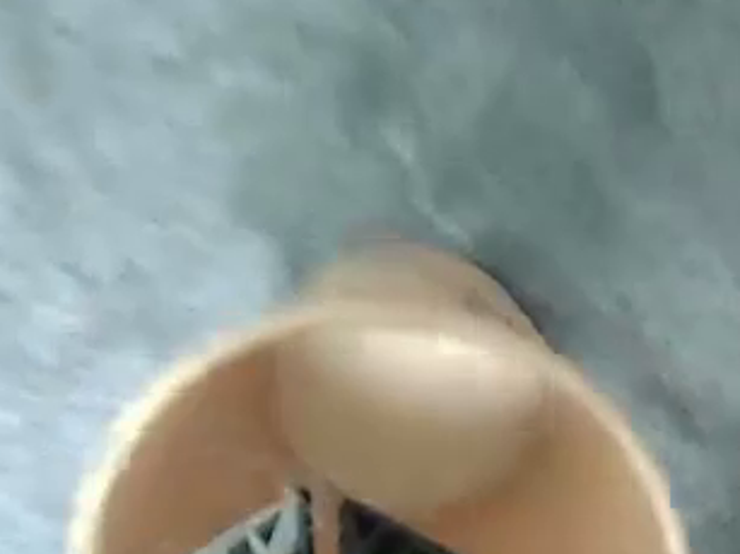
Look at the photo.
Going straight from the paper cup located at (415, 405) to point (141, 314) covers 5 cm.
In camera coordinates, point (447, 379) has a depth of 20 cm.
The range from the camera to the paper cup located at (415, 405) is 20 cm.
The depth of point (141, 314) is 20 cm.
